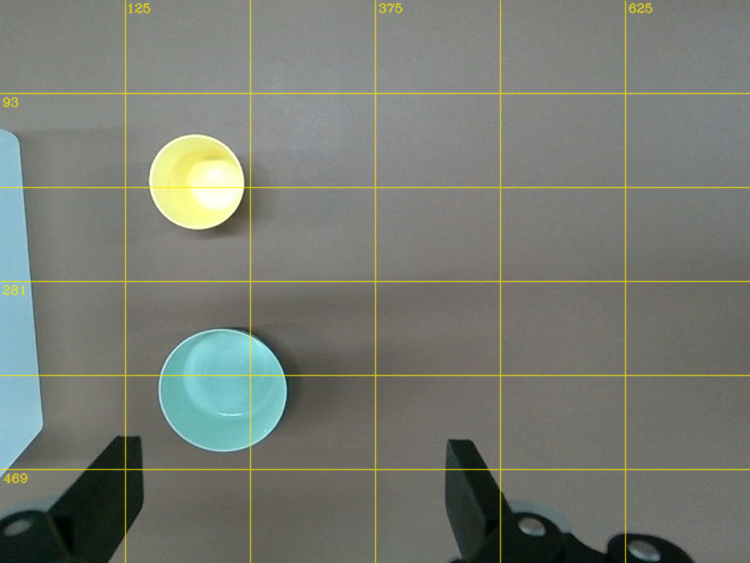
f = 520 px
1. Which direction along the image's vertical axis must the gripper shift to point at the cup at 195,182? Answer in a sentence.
To be aimed dead at the cup at 195,182, I should move in my camera view up.
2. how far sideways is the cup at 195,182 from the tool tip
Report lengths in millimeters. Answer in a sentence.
With respect to the gripper tips, the lateral displacement of the cup at 195,182 is 117 millimetres to the left.
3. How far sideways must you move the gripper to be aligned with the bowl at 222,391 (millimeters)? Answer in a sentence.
Seen from the wrist camera, the bowl at 222,391 is offset from the fingertips by 98 millimetres to the left.
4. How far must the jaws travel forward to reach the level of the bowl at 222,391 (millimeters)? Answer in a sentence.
Along the tool axis, the bowl at 222,391 sits beyond the tool tip by 345 millimetres.
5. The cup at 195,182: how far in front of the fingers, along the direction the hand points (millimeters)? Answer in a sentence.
In the pointing direction, the distance still to close between the jaws and the cup at 195,182 is 332 millimetres.
